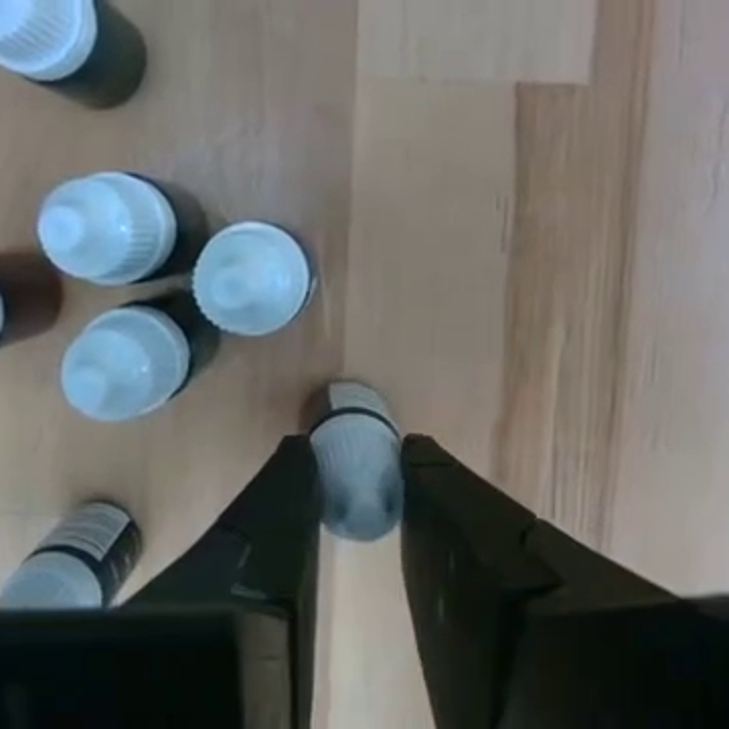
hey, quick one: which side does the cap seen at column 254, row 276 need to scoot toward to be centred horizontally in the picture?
Right.
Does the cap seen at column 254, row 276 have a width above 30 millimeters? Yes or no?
No.
